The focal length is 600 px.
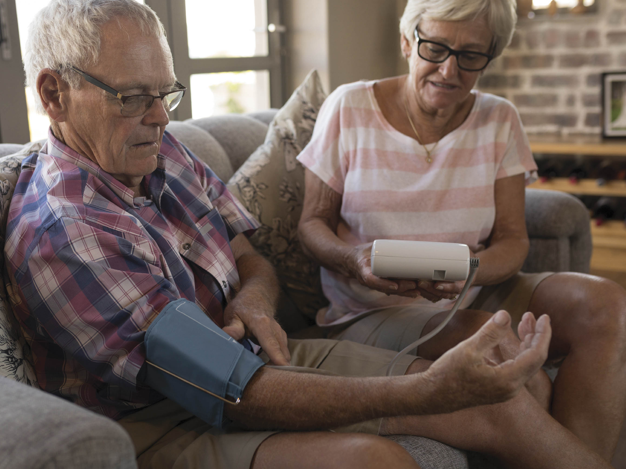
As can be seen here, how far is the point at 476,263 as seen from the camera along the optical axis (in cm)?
105

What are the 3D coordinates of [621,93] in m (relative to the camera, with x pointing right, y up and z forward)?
(1.76, 0.81, 3.48)

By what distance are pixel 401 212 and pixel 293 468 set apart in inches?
30.1

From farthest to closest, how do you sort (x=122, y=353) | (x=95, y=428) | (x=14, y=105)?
(x=14, y=105) → (x=122, y=353) → (x=95, y=428)

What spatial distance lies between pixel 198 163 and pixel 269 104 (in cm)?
222

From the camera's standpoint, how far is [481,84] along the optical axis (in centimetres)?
390

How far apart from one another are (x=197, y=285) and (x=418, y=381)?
1.50ft

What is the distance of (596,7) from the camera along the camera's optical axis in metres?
3.50

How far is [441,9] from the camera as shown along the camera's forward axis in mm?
1384

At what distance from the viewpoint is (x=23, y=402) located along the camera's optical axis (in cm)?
62

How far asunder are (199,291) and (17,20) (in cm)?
155

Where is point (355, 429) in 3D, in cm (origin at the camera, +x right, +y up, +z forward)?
(7, -33, 101)

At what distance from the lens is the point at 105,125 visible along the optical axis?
0.95 metres

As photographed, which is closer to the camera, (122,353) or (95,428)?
(95,428)

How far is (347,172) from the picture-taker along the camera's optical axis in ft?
4.92

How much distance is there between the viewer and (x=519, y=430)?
1.00 metres

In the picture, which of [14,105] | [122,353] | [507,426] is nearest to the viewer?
[122,353]

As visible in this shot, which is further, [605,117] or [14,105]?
[605,117]

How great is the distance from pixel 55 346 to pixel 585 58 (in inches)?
140

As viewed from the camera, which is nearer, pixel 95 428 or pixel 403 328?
pixel 95 428

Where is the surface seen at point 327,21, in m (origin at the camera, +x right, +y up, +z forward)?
(0.08, 1.14, 3.23)

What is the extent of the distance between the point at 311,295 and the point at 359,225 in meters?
0.28

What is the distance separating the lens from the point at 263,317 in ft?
3.44
